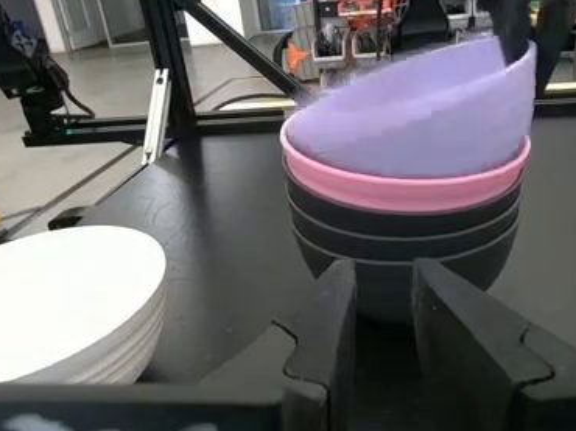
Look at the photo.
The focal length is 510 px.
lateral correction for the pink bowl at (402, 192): right
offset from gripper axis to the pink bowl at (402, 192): 2.2 centimeters right / 2.6 centimeters down
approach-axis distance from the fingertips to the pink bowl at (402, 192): 12.7 centimeters
